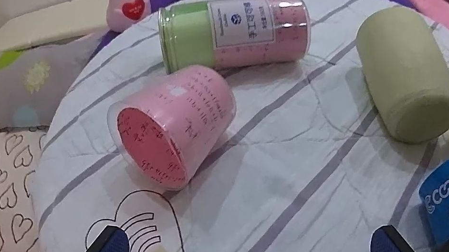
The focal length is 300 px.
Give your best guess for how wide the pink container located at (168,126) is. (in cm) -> ~5.5 centimetres
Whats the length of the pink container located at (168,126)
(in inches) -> ~3.2 inches
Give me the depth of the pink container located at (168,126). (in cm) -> ~15.0 centimetres
